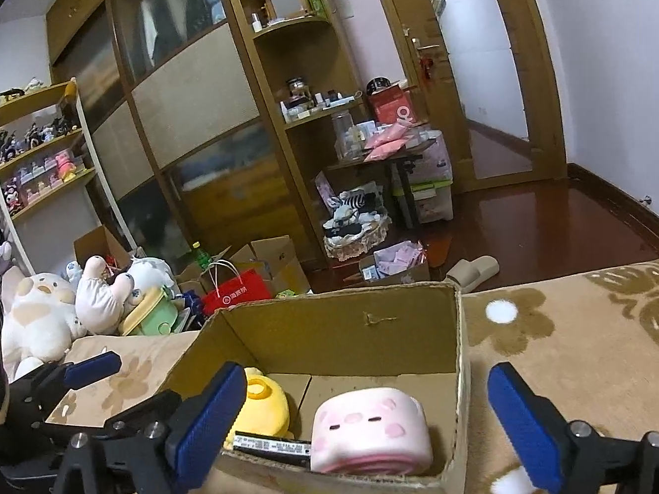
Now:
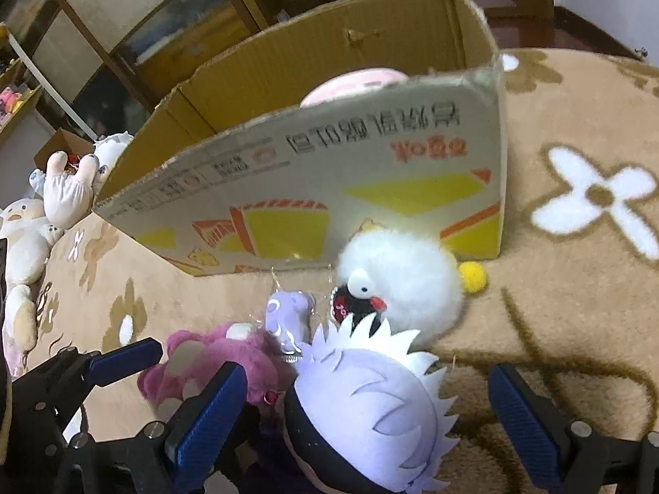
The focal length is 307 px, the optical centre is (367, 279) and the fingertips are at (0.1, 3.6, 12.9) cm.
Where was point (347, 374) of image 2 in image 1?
out of view
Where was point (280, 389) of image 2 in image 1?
out of view
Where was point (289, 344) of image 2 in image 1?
out of view
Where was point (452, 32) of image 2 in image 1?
[454, 323]
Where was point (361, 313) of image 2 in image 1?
out of view
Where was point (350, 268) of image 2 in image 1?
out of view
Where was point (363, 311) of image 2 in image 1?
out of view
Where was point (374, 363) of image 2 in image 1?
out of view
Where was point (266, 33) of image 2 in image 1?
[299, 298]
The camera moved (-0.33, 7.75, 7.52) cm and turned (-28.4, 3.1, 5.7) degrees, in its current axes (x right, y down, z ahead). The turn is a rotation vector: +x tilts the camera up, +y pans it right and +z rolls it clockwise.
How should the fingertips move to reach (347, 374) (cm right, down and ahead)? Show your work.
Match in image 1: out of view, so can't triangulate
Depth ≈ 10.9 cm
Right of the camera = (x - centre x) × depth / focal length = (347 - 367) × 10.9 / 307 = -0.7 cm
Down from the camera = (y - centre y) × depth / focal length = (374 - 279) × 10.9 / 307 = 3.4 cm
Offset = (right, down, depth) - fingertips = (-0.7, 3.4, 10.9) - (0.1, 3.6, 12.9) = (-0.8, -0.2, -2.0) cm
Would closing now pinch that exact spot? yes
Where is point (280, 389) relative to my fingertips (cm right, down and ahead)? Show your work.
Match in image 1: out of view, so can't triangulate
Depth ≈ 14.0 cm
Right of the camera ≈ -4.3 cm
Down from the camera ≈ 5.4 cm
Offset = (right, down, depth) - fingertips = (-4.3, 5.4, 14.0) - (0.1, 3.6, 12.9) = (-4.4, 1.8, 1.1) cm
Would closing now pinch that exact spot? no
